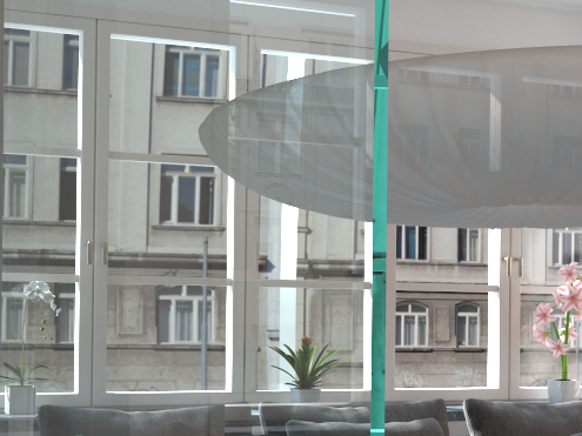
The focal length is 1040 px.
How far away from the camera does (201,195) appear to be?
861 mm

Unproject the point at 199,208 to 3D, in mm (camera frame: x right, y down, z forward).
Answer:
(-76, -8, 865)

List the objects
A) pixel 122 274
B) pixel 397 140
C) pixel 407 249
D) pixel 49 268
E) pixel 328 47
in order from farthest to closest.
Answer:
pixel 407 249 → pixel 397 140 → pixel 49 268 → pixel 122 274 → pixel 328 47

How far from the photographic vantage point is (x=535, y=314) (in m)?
5.10

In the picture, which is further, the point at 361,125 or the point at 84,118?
the point at 84,118

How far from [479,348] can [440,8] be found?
48808 millimetres

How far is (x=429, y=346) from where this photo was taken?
174 ft

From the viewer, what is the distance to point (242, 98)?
78 cm

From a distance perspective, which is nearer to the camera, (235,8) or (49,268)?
(235,8)

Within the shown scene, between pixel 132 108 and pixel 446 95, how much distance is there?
82cm

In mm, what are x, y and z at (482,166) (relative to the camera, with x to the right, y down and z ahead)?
(342, -91, 1913)

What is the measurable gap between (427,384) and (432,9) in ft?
160

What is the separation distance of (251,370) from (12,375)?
3.82ft

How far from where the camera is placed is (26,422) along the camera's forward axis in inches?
64.6

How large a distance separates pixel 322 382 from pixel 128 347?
468 mm

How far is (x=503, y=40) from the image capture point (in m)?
5.28

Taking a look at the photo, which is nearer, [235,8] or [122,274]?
[235,8]

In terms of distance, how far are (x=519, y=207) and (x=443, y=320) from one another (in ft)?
169

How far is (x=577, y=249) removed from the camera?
173 ft

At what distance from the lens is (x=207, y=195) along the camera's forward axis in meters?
0.85

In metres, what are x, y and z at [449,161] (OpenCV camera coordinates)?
(0.28, -0.10, 1.92)

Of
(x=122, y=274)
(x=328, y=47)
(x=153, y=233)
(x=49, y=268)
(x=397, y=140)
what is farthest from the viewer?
(x=397, y=140)

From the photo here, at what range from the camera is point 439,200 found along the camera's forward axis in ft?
6.97
